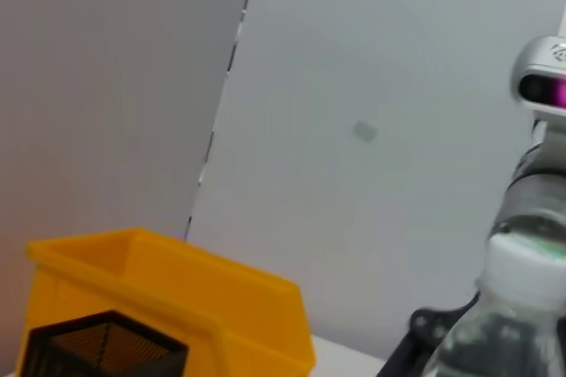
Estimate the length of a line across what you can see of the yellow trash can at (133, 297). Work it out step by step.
Real size ≈ 22.6 cm
Endpoints: (34, 282), (306, 325)
Apparent size = √((306 − 34)² + (325 − 282)²) = 275 px
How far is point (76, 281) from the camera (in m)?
0.509
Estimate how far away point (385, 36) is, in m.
0.826
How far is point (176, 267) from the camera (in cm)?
62.4
